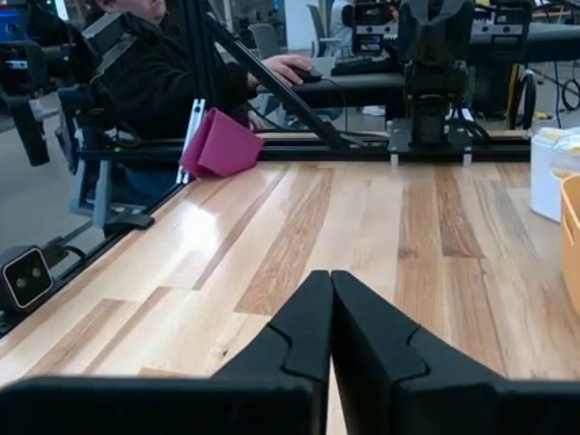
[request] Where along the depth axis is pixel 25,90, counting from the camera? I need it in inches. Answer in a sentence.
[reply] In this image, the depth of pixel 25,90 is roughly 21.6in.
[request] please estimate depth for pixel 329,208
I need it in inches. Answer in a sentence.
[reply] Pixel 329,208 lies at roughly 22.0in from the camera.
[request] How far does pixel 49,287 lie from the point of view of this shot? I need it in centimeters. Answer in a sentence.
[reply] Seen from the camera, pixel 49,287 lies at a depth of 41.7cm.
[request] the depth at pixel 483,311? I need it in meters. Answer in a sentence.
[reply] The distance between the lens and pixel 483,311 is 0.356m.
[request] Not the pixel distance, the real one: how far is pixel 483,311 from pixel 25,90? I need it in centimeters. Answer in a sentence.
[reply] As the crow flies, pixel 483,311 to pixel 25,90 is 57.8cm.
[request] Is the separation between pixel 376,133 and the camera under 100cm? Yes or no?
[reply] yes
